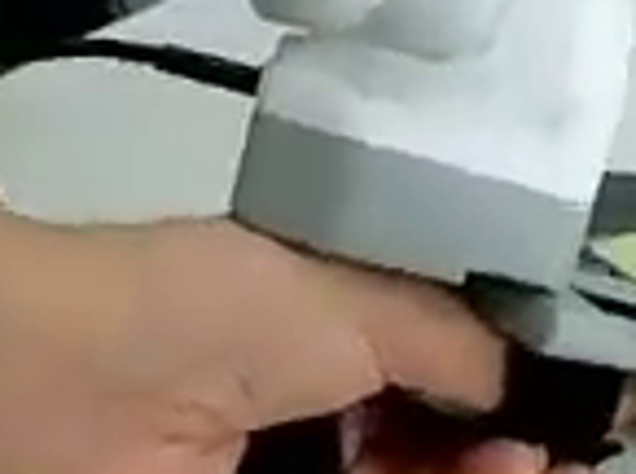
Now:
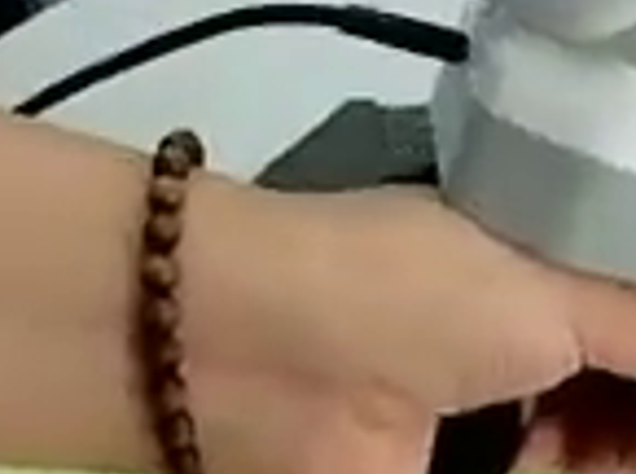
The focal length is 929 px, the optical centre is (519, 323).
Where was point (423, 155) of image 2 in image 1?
hidden
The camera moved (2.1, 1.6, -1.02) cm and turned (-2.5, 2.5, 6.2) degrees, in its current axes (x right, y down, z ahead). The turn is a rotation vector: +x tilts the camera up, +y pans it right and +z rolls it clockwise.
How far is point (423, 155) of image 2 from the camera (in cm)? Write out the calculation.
Same point in image 1: hidden, so can't triangulate
Depth: about 38.7 cm
